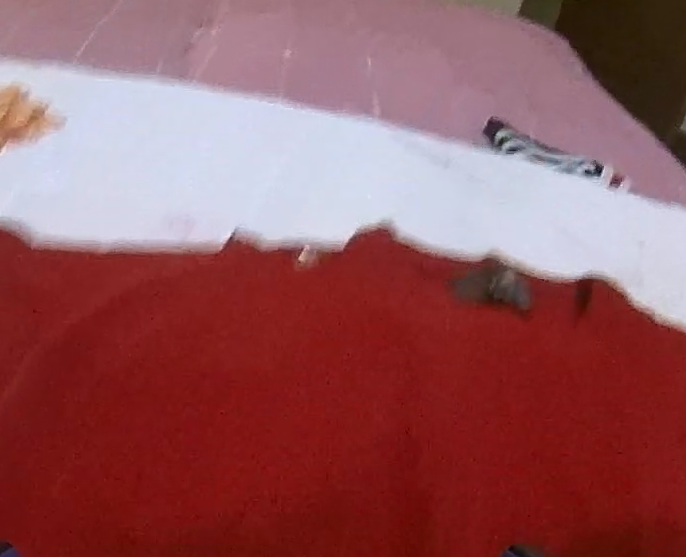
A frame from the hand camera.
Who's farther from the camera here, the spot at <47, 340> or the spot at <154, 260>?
spot at <154, 260>
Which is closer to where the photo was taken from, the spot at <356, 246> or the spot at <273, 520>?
spot at <273, 520>
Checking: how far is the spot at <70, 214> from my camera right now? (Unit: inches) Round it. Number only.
12
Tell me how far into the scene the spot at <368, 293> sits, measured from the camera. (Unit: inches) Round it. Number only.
11
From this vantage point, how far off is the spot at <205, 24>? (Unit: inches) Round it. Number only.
54
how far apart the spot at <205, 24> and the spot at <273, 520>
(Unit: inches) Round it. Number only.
53
